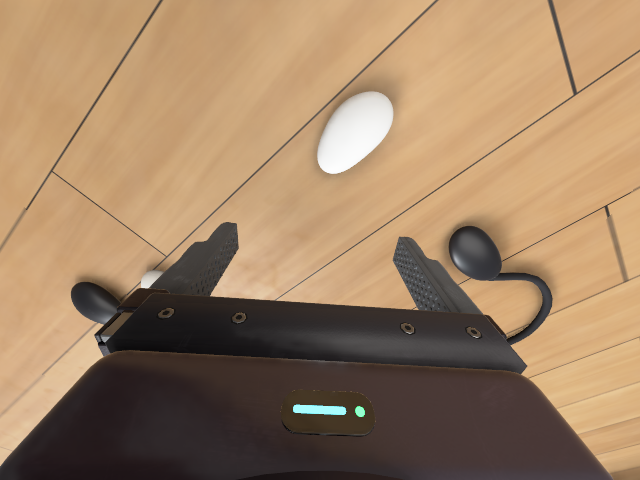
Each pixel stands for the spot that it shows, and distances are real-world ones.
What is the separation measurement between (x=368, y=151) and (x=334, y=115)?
45 millimetres

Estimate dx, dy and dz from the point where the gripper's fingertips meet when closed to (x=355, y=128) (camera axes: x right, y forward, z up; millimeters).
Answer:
(33, 42, 100)

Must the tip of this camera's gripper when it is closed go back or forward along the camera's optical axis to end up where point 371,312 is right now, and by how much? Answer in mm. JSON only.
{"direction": "back", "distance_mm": 89}

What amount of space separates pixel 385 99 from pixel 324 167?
0.078 metres

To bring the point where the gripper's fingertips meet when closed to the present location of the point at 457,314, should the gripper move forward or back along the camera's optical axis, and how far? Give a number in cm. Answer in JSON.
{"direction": "back", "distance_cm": 8.6}

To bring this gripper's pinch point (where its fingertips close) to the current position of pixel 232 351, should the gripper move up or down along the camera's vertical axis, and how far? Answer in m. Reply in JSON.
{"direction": "down", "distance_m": 0.027}

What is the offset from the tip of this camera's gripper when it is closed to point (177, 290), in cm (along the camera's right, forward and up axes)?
(-5.6, -6.9, -1.9)

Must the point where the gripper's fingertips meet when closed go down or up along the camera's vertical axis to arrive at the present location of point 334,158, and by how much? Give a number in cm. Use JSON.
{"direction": "up", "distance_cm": 7.8}

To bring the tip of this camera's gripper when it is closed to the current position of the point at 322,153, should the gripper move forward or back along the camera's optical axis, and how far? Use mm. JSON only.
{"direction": "forward", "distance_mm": 60}

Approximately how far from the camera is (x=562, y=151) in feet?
0.779

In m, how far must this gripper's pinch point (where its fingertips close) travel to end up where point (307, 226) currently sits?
0.116

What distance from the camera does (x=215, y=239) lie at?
13.3cm

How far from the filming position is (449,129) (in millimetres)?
228

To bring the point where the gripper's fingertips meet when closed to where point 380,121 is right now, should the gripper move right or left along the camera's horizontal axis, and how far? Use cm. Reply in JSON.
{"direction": "right", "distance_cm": 5.4}

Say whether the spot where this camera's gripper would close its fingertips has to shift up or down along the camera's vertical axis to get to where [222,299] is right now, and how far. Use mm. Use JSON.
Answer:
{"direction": "down", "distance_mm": 17}

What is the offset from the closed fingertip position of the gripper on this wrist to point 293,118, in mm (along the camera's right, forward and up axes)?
(-24, 60, 118)

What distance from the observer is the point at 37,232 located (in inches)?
11.09

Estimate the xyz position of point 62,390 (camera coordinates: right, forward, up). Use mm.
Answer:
(-482, 437, -282)

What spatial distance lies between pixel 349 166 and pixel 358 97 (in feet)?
0.191

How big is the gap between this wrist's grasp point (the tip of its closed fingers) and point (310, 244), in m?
0.126
